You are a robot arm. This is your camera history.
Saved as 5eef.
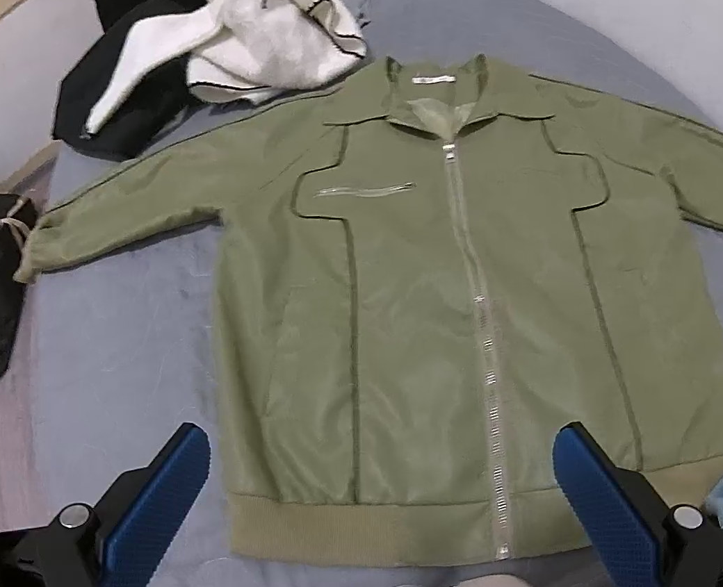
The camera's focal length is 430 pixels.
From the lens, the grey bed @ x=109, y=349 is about 42.4 cm away.
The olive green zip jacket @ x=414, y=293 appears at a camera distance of 39.8 cm.
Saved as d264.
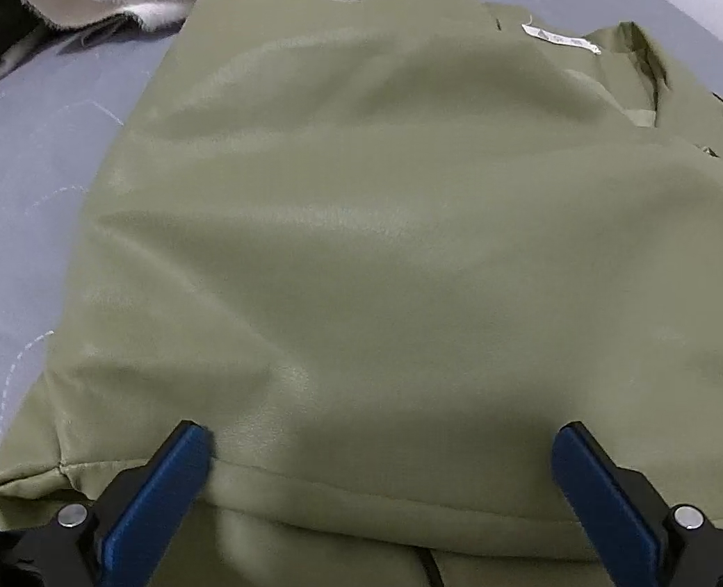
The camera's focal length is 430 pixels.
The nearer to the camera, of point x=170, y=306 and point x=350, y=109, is point x=170, y=306.
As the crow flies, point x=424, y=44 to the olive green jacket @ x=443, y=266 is 9.2 cm.
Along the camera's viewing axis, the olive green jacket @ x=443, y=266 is 11.6 cm out.
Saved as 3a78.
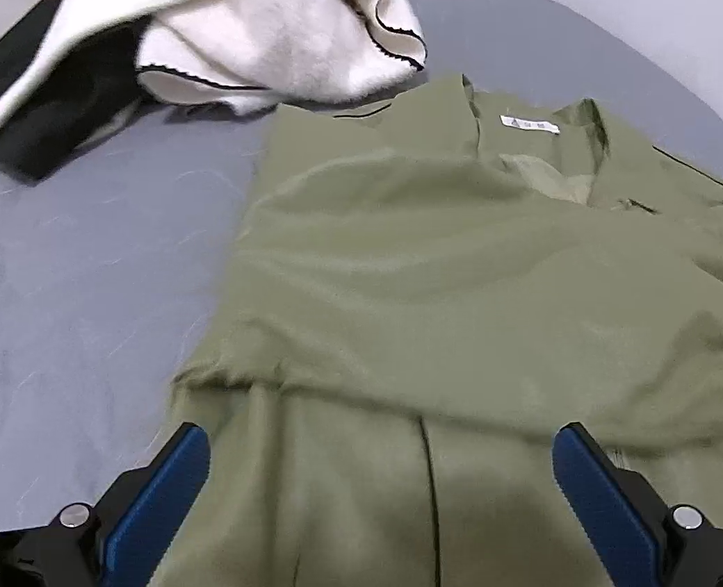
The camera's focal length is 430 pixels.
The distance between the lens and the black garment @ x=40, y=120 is 31.5 cm.
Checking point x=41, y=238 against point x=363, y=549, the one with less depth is point x=363, y=549.
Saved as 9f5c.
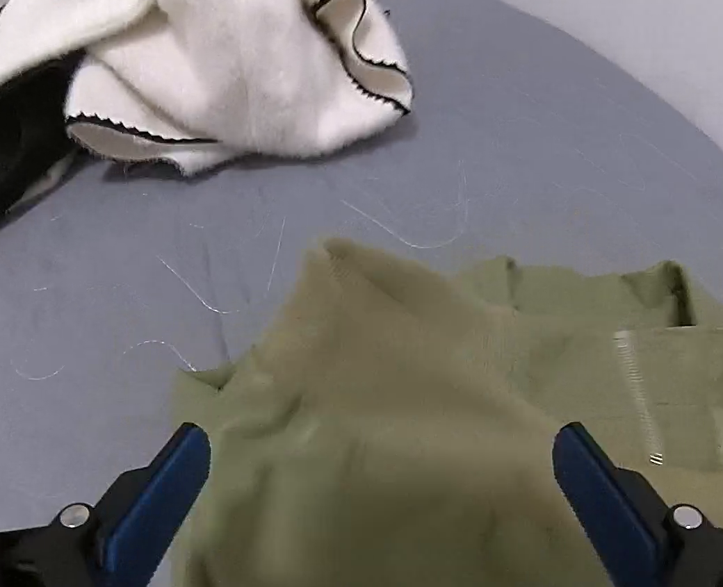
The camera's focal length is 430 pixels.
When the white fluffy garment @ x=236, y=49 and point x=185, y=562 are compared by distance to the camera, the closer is point x=185, y=562.
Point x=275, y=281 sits 26.4 cm from the camera.
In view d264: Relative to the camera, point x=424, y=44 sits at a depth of 14.3 cm.
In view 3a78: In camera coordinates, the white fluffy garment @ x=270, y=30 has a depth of 32.1 cm.
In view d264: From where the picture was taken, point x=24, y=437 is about 9.7 cm away.
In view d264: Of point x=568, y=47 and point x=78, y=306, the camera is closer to point x=78, y=306.
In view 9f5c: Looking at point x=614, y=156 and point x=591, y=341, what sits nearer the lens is point x=591, y=341.
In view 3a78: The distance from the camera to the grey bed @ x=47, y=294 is 27.1 cm.
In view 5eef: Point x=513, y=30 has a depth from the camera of 64.5 cm.
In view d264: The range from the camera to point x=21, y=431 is 9.8 cm.
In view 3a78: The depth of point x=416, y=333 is 25.8 cm.
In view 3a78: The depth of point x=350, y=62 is 37.7 cm.
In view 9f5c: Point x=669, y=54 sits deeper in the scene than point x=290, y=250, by 16.3 cm.
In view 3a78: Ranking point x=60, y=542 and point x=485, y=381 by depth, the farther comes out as point x=485, y=381.
